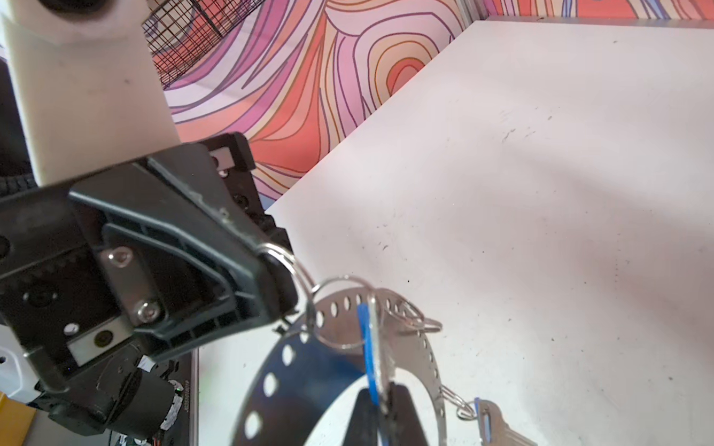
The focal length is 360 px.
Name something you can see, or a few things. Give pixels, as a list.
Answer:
- keyring (491, 428)

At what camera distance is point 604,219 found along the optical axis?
30.3 centimetres

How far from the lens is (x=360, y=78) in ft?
2.297

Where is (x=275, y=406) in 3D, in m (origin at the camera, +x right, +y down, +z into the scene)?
(-0.020, 0.043, 0.095)

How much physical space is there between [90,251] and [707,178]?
0.406m

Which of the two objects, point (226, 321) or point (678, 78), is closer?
point (226, 321)

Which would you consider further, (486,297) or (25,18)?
(486,297)

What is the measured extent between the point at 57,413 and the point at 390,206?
39.8 centimetres

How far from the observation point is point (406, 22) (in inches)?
26.86

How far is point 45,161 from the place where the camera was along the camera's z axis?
0.131m

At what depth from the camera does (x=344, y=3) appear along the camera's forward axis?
0.631 m

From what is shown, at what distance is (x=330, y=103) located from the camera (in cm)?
70.2

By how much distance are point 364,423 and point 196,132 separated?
2.170 feet

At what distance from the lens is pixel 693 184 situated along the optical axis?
0.276 metres

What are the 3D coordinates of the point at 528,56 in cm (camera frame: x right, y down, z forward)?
(25.9, -23.5, 51.1)

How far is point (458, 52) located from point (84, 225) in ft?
2.187

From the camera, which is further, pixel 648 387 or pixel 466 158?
pixel 466 158

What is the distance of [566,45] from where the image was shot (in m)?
0.477
